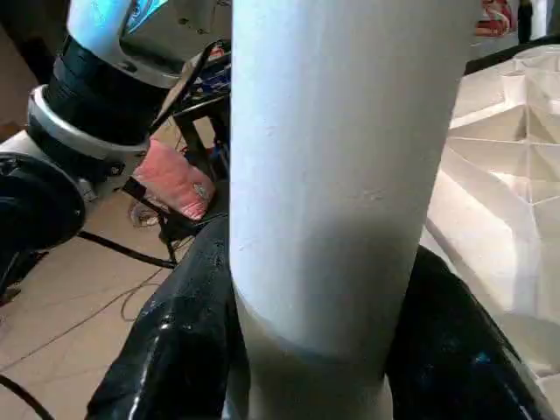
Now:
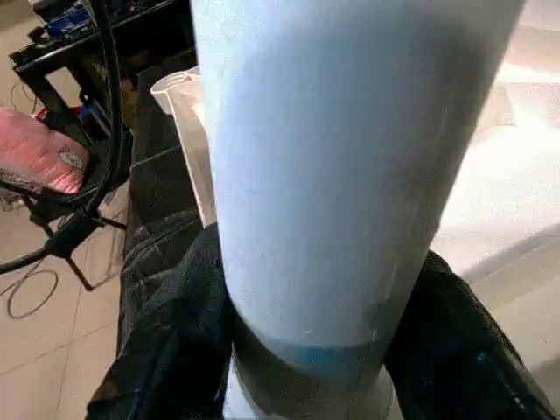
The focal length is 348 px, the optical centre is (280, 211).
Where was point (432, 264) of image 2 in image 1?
on the gripper
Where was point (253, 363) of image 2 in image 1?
on the gripper
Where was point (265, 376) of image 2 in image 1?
on the gripper
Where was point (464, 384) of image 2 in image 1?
on the gripper
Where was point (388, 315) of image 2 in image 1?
on the gripper
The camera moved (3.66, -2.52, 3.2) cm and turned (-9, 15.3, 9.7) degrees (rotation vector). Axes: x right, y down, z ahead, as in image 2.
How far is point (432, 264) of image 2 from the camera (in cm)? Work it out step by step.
Same point in image 1: it moves with the camera, so can't triangulate
Depth ~ 7.7 cm
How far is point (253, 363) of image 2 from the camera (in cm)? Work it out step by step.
Same point in image 1: it moves with the camera, so can't triangulate
Depth ~ 7.5 cm
